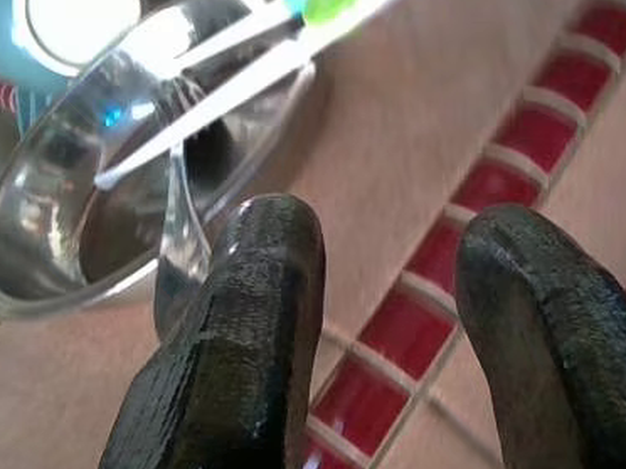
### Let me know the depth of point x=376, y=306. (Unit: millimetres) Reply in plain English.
In this image, the depth of point x=376, y=306 is roughly 164 mm.

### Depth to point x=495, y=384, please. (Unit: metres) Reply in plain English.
From where the picture was taken, point x=495, y=384 is about 0.091 m away.

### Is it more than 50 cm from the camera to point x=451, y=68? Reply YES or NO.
NO

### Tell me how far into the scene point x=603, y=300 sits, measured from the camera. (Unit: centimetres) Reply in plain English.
From the viewpoint of this photo, point x=603, y=300 is 7.0 cm away.

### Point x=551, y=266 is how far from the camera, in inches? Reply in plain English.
In this image, the depth of point x=551, y=266 is roughly 3.0 in.

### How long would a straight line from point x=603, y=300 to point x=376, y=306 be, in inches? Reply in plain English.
Going straight from point x=603, y=300 to point x=376, y=306 covers 3.8 in.

